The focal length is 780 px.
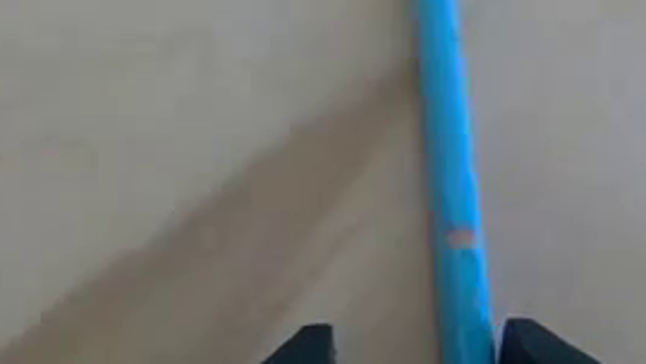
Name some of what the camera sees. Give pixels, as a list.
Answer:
- blue pencil (446, 149)

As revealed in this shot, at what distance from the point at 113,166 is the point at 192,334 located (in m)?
0.026

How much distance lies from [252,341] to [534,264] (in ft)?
0.124

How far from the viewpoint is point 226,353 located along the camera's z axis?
0.093 metres

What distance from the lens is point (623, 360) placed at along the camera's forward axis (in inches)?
3.74

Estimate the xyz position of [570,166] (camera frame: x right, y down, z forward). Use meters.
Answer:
(0.034, -0.002, 0.107)

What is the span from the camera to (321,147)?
0.107 m

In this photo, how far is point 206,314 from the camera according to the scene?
0.313ft

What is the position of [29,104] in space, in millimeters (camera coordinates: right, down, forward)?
(-41, -11, 110)

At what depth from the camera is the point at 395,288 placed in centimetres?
9.9

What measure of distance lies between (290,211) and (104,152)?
0.027 m

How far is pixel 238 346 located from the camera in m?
0.094

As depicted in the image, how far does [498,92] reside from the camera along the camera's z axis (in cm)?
11.2

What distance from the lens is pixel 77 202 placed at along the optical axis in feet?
0.334

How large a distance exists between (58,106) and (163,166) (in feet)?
0.059
